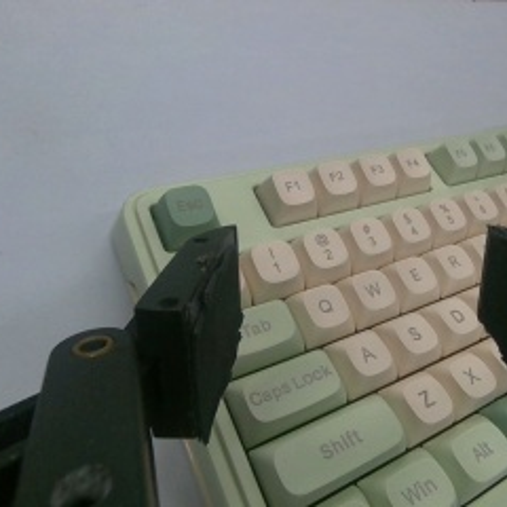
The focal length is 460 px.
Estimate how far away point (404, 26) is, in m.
0.369
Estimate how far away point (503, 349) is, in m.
0.095
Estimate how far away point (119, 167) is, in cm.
20.1
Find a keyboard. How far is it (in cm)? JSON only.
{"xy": [374, 417], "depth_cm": 12.6}
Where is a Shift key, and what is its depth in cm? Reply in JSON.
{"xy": [313, 459], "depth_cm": 11.5}
